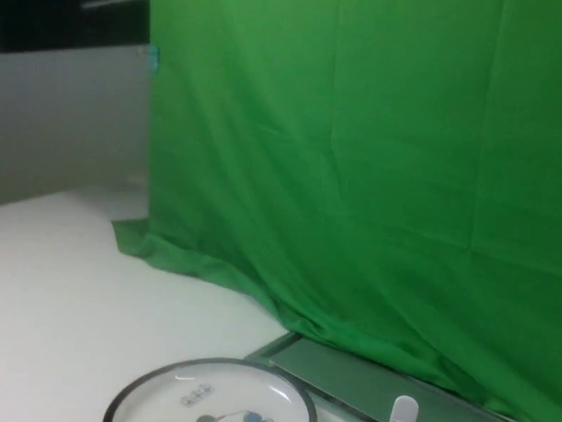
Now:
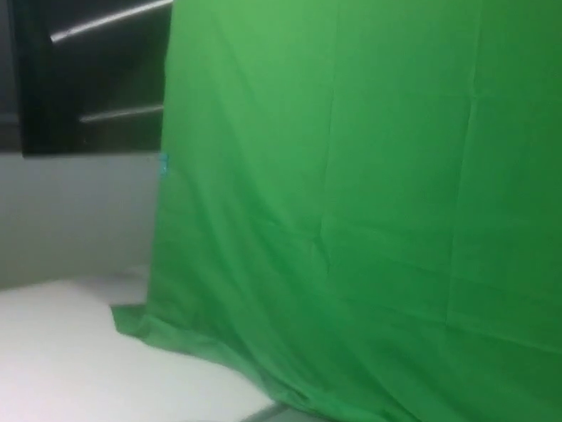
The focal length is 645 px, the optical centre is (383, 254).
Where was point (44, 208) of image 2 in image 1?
[41, 111]
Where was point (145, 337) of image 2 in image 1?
[149, 258]
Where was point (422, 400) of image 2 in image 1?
[446, 330]
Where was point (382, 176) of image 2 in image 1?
[399, 80]
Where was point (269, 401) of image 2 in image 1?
[282, 330]
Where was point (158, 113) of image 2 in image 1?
[145, 0]
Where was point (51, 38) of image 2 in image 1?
out of view
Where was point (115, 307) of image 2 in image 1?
[117, 223]
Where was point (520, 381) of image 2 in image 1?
[554, 314]
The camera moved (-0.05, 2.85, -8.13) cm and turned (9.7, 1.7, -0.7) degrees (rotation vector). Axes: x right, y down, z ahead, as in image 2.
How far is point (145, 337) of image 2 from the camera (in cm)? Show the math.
Same point in image 1: (149, 258)
Lens distortion: small
Without the rotation = (149, 258) rotated by (-9.7, -1.7, 0.7) degrees = (123, 366)
Shift in y = 366 − 337 = 29 px
Pixels from centre = 366 − 254 = 112 px
Depth = (focal length × move down − pixels from centre × move ahead) / shift = (645 × 2.85 − 112 × (-8.13)) / 29 = (1838.25 − (-910.56)) / 29 = 2748.81 / 29 = 94.8 cm
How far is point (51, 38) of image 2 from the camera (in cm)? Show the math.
Same point in image 1: out of view, so can't triangulate
Depth ≈ 110.8 cm
